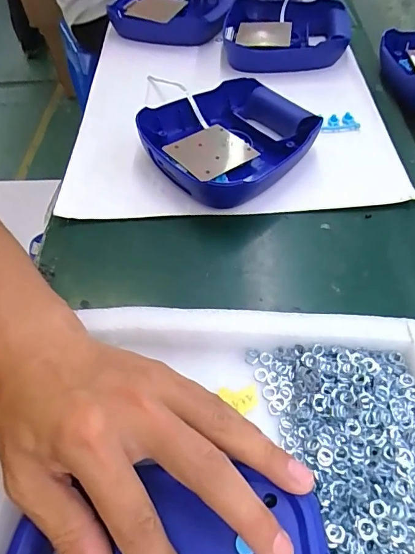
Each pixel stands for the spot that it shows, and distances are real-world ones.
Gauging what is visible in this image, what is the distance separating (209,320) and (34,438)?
0.14m

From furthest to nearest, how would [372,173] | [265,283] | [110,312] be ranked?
[372,173] → [265,283] → [110,312]

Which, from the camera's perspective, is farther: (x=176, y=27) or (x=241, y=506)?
(x=176, y=27)

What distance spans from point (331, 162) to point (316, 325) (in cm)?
28.2

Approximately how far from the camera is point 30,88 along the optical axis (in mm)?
1880

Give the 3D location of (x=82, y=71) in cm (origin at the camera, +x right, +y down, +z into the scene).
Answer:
(-34.1, -56.2, 115.7)

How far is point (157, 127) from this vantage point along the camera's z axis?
0.47 metres

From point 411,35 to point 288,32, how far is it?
18.7 centimetres

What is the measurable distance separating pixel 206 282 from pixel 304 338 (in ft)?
0.41

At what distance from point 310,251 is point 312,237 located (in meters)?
0.02

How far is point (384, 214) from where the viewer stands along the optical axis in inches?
16.62

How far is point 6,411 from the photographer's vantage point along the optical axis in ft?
0.76

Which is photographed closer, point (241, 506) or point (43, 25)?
point (241, 506)

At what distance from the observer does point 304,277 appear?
0.38m

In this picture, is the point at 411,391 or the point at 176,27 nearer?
the point at 411,391

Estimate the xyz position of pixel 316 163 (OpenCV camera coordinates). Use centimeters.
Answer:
(13.1, -13.6, 49.5)

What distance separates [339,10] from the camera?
0.64 meters

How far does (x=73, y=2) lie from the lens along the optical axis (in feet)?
3.26

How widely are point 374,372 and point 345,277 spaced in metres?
0.11

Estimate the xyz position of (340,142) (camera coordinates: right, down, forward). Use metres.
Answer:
(0.163, -0.164, 0.504)

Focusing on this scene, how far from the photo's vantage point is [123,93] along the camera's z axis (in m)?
0.65

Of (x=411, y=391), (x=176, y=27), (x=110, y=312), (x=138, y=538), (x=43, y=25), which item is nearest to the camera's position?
(x=138, y=538)

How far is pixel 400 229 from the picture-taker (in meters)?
0.41
